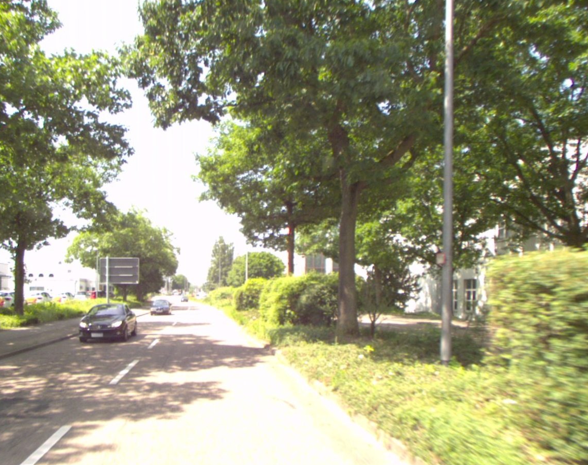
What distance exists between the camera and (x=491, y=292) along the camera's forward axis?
4.19m

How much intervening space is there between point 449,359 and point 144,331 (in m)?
16.1

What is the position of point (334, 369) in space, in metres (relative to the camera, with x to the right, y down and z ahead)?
(0.64, 2.38, 8.17)

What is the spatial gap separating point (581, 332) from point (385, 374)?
4991mm

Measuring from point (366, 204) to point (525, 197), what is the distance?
776cm

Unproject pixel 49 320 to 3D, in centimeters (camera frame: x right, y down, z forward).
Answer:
(-1324, 461, 2284)

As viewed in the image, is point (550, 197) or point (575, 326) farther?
point (550, 197)

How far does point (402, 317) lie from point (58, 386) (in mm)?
31791

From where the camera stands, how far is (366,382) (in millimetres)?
7260

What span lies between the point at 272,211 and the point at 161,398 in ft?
60.7

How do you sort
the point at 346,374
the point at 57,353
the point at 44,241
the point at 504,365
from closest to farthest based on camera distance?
1. the point at 504,365
2. the point at 346,374
3. the point at 57,353
4. the point at 44,241

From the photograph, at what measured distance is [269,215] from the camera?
26906 mm

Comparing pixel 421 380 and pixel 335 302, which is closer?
pixel 421 380

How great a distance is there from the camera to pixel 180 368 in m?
10.3

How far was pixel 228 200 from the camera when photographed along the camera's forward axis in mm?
22627

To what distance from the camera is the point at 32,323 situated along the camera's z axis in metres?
20.4

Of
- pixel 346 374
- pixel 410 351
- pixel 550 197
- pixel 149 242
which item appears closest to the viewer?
pixel 346 374

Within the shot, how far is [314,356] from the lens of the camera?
9.72m

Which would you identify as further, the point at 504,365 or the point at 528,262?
the point at 528,262

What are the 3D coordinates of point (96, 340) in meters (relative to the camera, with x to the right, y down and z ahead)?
(-6.85, 3.64, 14.80)

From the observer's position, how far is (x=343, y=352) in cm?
1014

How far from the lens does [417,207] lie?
38364mm

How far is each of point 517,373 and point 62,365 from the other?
1008 centimetres
